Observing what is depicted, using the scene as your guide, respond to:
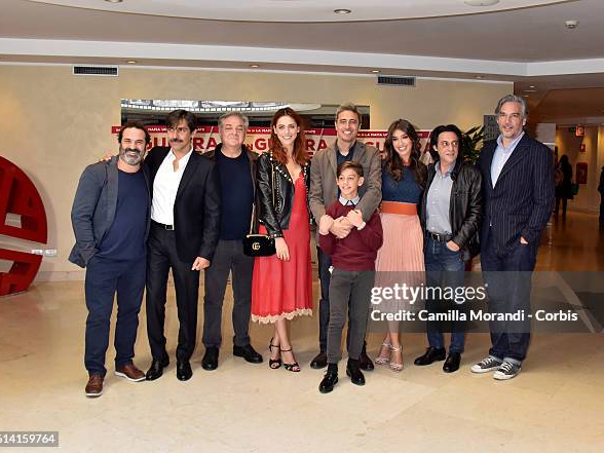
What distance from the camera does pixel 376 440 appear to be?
305 cm

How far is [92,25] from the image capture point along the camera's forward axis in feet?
18.2

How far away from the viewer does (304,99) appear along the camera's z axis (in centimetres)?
738

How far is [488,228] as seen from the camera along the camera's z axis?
13.0 ft

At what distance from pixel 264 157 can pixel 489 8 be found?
2.35 meters

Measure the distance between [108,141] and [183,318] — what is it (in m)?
3.76

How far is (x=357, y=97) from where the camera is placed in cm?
753

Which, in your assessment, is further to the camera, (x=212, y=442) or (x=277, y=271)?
(x=277, y=271)

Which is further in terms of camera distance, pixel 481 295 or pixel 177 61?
pixel 177 61

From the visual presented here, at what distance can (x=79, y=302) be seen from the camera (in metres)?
5.92

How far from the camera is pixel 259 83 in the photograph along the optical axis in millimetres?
7254

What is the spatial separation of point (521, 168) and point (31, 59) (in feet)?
17.2

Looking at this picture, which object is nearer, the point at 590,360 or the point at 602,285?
the point at 590,360

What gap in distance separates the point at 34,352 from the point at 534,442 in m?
3.36

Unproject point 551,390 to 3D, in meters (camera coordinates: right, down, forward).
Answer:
(1.53, 1.01, 3.73)

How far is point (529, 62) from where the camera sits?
7.49 m

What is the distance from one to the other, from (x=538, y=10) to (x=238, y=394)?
3909 mm

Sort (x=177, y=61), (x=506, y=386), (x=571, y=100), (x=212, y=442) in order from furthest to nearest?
1. (x=571, y=100)
2. (x=177, y=61)
3. (x=506, y=386)
4. (x=212, y=442)

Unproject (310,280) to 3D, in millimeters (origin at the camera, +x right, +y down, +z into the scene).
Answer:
(58, 364, 4070)

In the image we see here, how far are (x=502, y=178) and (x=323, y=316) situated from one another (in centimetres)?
147

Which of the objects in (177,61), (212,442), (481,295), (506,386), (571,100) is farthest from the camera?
(571,100)

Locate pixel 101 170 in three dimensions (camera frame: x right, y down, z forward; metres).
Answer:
(-1.17, -0.33, 3.54)

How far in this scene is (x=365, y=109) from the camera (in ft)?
24.8
